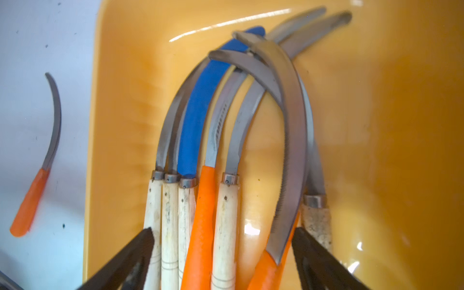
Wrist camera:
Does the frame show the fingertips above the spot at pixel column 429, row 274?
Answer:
Yes
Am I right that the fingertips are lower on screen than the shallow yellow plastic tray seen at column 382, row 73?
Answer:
Yes
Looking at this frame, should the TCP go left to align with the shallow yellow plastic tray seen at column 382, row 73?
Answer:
No
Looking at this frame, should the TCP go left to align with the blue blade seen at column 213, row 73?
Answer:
Yes
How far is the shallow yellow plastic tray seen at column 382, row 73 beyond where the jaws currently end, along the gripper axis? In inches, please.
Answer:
Approx. 3.0in
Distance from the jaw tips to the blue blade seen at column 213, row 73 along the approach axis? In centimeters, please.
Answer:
Approx. 12.3cm
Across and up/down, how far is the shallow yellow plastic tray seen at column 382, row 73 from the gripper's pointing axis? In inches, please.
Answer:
Right: 4.8in, up: 3.1in
